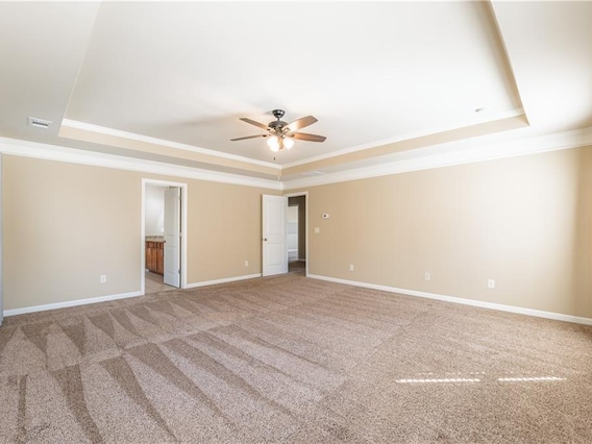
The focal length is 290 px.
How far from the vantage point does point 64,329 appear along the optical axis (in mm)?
3455

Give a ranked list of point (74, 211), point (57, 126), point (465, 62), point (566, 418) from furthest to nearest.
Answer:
1. point (74, 211)
2. point (57, 126)
3. point (465, 62)
4. point (566, 418)

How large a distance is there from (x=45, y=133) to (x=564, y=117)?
21.0 feet

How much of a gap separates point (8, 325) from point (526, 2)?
591cm

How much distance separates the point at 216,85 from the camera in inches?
117

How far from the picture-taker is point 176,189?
5965mm

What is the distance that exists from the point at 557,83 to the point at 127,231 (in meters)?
6.03

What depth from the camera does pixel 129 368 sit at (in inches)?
99.5

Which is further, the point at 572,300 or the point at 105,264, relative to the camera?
the point at 105,264

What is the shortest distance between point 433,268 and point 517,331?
1656 millimetres

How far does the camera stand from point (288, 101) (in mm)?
3383

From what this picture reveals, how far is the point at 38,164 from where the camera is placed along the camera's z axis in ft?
13.9

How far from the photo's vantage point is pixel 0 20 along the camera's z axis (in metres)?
1.70

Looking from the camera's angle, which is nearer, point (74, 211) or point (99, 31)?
point (99, 31)

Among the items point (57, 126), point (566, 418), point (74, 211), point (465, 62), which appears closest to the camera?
point (566, 418)

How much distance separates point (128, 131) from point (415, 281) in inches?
213

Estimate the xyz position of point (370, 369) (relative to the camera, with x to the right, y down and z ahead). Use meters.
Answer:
(0.66, 1.32, 2.58)

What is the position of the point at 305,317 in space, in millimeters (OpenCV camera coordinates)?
(135, 1337, 4030)

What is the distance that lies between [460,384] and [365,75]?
9.41 feet

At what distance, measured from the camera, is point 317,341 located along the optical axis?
319 cm

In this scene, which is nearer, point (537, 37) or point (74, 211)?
point (537, 37)

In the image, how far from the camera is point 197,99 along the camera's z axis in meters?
3.29

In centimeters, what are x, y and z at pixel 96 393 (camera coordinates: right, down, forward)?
(-151, 129, 214)
